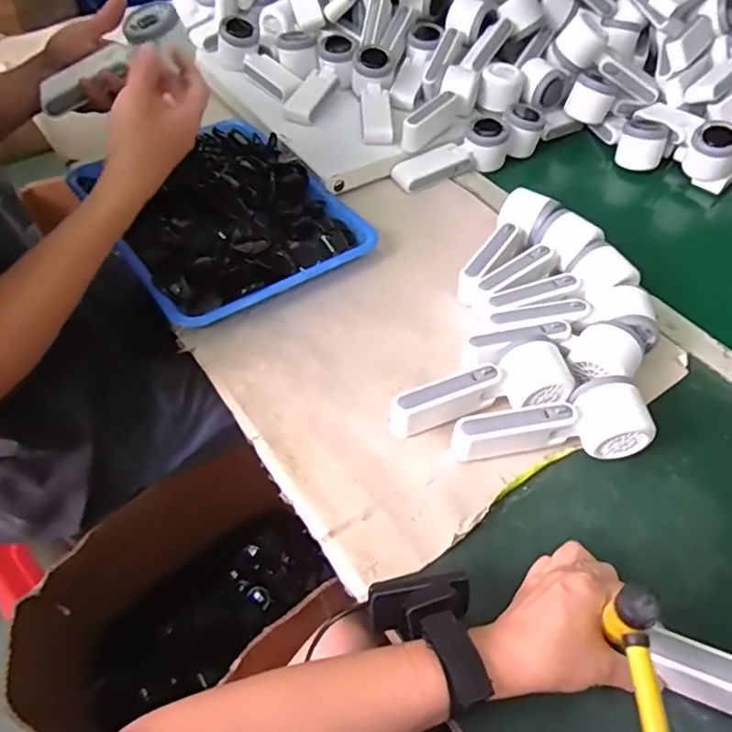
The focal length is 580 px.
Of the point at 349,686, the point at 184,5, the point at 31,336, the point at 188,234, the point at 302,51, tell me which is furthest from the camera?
the point at 184,5

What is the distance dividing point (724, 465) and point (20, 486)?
0.690 metres

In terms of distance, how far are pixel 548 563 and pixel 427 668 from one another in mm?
129

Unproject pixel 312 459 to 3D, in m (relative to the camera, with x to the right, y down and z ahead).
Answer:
(-0.046, 0.081, 0.499)

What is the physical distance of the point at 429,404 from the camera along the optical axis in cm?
48.8

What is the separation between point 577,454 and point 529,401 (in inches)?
2.51

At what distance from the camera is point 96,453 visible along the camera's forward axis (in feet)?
2.115

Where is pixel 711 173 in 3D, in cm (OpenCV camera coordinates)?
(45.5, -25.3, 76.0)

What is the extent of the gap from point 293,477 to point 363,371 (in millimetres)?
129

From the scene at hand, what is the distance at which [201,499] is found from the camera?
2.959 feet

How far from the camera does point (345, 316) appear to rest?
0.596 meters

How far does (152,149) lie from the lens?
470 millimetres

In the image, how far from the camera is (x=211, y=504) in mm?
924

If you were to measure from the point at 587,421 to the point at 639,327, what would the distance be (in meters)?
0.124

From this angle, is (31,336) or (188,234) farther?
(188,234)

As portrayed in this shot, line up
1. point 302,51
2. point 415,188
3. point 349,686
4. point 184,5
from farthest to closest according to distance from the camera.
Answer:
1. point 184,5
2. point 302,51
3. point 415,188
4. point 349,686

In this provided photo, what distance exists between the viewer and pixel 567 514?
477 millimetres

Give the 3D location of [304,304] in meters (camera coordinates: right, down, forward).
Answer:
(-0.065, -0.065, 0.607)

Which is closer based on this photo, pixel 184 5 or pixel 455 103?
pixel 455 103

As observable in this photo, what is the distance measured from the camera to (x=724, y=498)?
49.2cm

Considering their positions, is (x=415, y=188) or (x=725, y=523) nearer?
(x=725, y=523)

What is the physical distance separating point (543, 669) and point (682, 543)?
0.625ft

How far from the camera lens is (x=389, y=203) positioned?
75.3 cm
